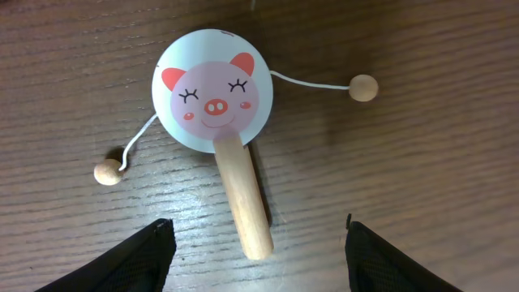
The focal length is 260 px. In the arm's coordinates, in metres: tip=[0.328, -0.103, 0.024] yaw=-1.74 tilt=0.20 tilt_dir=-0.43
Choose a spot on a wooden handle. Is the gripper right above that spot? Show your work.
Wooden handle: at (233, 156)
Going straight down, the gripper lands at: (254, 212)
Gap right in the picture ≈ -0.009 m
Gap up in the picture ≈ 0.025 m
Picture right, in the arm's axes = (cos(yaw), sin(yaw)) = (cos(-1.74), sin(-1.74)) = (-0.168, -0.986)
Picture up, in the arm's axes = (-sin(yaw), cos(yaw)) = (0.986, -0.168)
Move = gap right × picture right + gap up × picture up = -0.009 × (-0.168, -0.986) + 0.025 × (0.986, -0.168) = (0.026, 0.005) m
Target = tip + move = (0.328, -0.103) + (0.026, 0.005) = (0.354, -0.098) m
Length of the move = √(0.026² + 0.005²) = 0.026 m
Lined up (within 0.02 m)? 0.026 ≥ 0.02, so no
